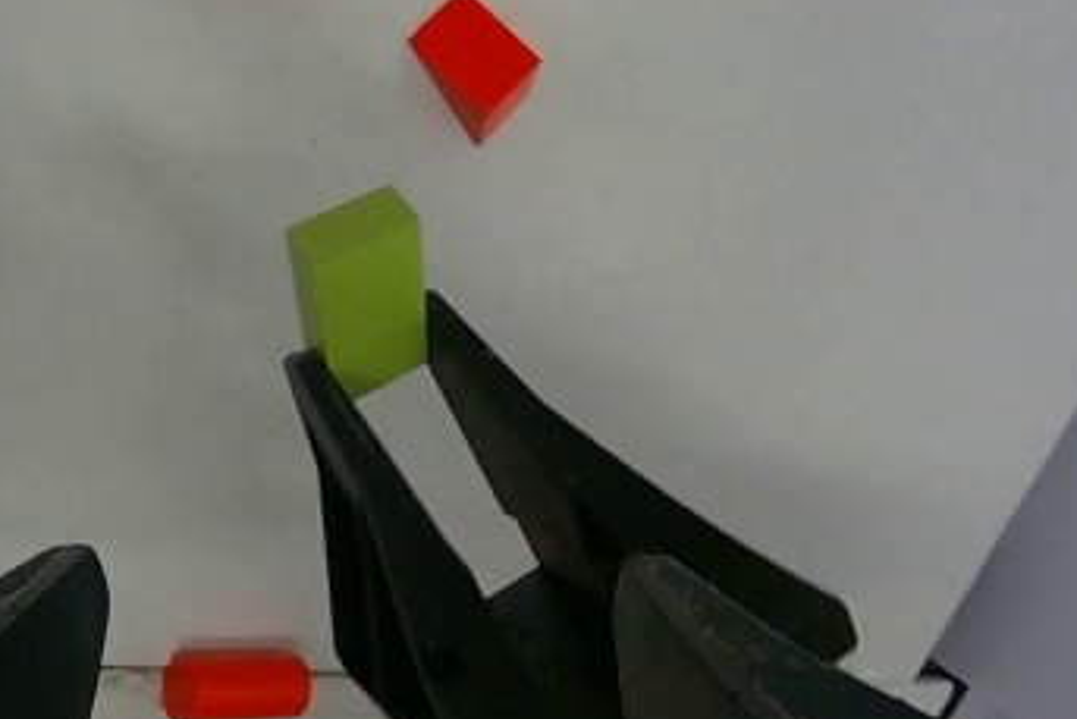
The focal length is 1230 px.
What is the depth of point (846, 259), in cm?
54.9
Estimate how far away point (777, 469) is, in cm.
59.6
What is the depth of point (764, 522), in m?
0.612
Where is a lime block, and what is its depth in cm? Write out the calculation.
Position in the image: (359, 284)
Edges: (301, 305), (424, 282)
Size in the image = √((424 − 301)² + (305 − 282)²) = 125 px
Actual size ≈ 2.6 cm
Depth = focal length × actual size ÷ size in the image = 1230 × 2.6 ÷ 125 = 25.6 cm
